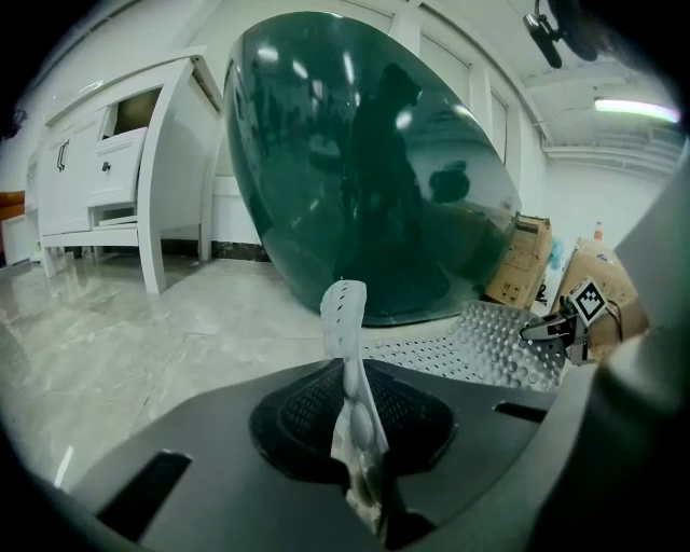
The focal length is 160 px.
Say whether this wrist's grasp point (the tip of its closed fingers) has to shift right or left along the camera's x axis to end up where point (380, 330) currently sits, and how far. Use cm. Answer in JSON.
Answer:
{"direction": "right", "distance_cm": 8.5}

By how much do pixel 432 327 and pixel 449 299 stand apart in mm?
104

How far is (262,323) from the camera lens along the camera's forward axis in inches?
14.40

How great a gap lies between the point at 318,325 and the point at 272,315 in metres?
0.128

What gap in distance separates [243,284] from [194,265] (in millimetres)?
352

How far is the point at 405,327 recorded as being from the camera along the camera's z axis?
459mm

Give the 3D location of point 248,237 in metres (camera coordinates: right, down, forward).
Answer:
(-0.519, -0.208, 0.784)

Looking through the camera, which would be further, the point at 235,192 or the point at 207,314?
the point at 235,192

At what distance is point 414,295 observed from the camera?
406 millimetres

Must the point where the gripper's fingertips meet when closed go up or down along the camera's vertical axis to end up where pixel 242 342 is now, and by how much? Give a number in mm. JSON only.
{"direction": "down", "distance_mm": 84}

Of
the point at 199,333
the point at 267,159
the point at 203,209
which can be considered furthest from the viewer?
the point at 203,209

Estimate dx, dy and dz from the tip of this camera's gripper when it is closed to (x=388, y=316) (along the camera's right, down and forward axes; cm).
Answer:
(10.7, 5.4, 31.2)

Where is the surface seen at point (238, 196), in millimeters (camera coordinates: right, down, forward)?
(-551, -412, 702)

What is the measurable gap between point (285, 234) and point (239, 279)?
40.1 centimetres

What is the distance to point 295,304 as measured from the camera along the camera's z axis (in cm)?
48.3

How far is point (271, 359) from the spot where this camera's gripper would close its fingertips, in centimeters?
24.2

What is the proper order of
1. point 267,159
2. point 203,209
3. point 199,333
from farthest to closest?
point 203,209 → point 199,333 → point 267,159

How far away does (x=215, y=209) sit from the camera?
68.0 centimetres

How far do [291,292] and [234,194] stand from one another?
629mm

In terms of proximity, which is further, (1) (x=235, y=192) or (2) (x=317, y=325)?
(1) (x=235, y=192)

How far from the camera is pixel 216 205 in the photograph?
2.213 ft

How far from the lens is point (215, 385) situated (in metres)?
0.186

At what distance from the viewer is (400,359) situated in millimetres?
277

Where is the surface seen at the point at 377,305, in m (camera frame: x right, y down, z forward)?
(0.080, 0.072, 0.394)

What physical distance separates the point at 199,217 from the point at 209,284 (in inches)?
16.12

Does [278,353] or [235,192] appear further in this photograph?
[235,192]

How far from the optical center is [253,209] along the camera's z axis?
31.3cm
